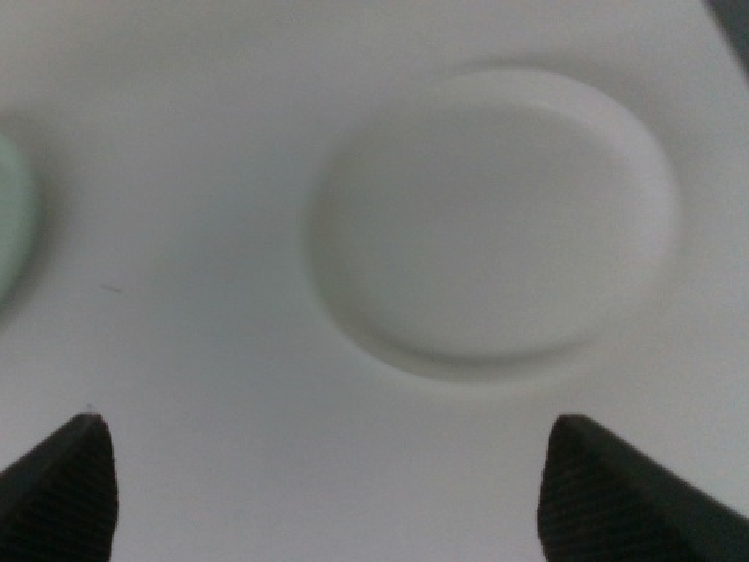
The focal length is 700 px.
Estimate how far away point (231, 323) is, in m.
0.392
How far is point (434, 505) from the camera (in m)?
0.333
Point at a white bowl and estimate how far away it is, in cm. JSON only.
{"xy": [500, 219], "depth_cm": 37.4}
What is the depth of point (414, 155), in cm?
40.0
